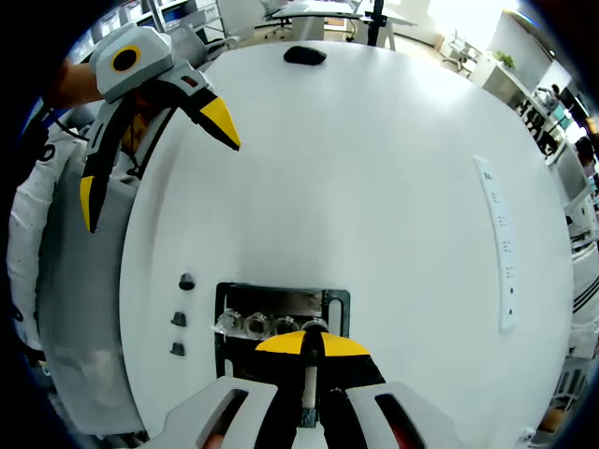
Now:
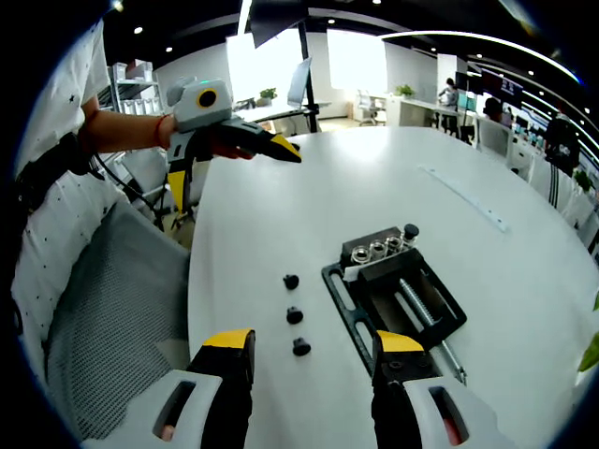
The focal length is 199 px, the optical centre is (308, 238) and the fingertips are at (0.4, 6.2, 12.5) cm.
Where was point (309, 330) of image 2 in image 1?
[188, 339]
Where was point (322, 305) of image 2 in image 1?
[206, 323]
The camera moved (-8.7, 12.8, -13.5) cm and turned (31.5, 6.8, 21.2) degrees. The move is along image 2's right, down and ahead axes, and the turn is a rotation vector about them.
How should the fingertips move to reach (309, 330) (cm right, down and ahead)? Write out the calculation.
Same point in image 1: (188, 339)
Lens distortion: too large to triangulate
Estimated depth ≈ 19.8 cm
Right of the camera ≈ 0.1 cm
Down from the camera ≈ 10.0 cm
From the fingertips = (right, down, depth) − fingertips = (0.1, 10.0, 19.8) − (0.4, 6.2, 12.5) = (-0.3, 3.8, 7.3) cm
Would closing now pinch that exact spot? no
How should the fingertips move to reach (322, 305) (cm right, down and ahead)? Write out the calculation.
Same point in image 1: (206, 323)
Lens distortion: too large to triangulate
Estimated depth ≈ 21.9 cm
Right of the camera ≈ 1.6 cm
Down from the camera ≈ 7.7 cm
From the fingertips = (right, down, depth) − fingertips = (1.6, 7.7, 21.9) − (0.4, 6.2, 12.5) = (1.2, 1.5, 9.4) cm
Would closing now pinch that exact spot? no
